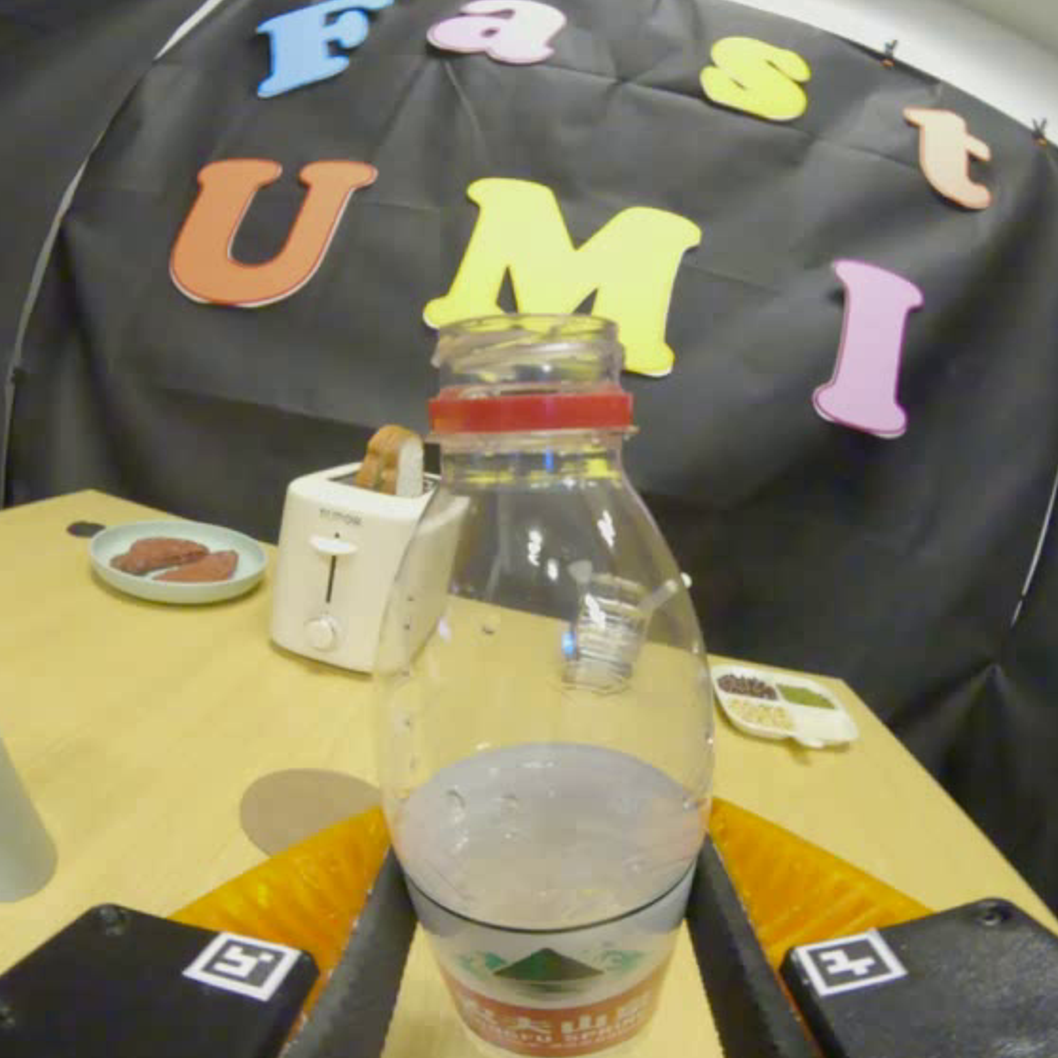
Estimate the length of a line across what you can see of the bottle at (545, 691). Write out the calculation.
Physical size ≈ 5.6 cm
Endpoints: (376, 703), (709, 680)
Size in pixels = sqrt((709 - 376)^2 + (703 - 680)^2) = 334 px
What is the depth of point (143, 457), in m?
0.803
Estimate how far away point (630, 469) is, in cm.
79.9
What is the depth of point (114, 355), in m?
0.763
